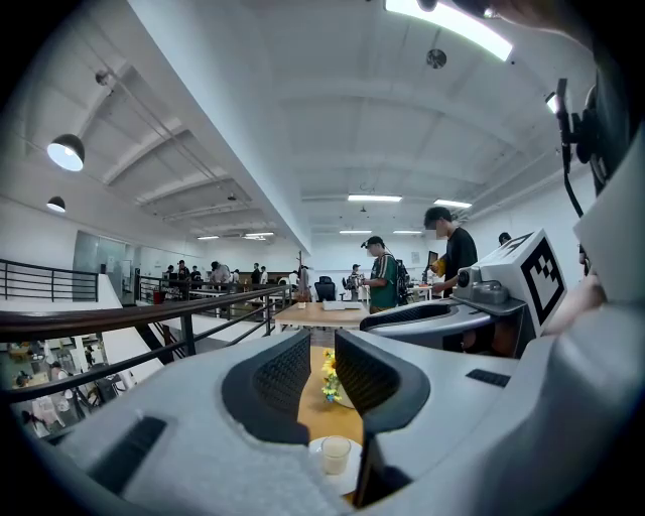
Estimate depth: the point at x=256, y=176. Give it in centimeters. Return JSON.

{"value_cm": 148.7}

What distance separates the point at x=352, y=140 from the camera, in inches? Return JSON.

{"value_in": 98.5}

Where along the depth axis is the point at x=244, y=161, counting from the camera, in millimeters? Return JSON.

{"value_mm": 1202}

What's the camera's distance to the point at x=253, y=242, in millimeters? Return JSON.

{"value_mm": 5842}

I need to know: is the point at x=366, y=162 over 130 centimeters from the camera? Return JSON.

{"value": true}

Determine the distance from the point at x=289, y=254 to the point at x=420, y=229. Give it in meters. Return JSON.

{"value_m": 5.473}

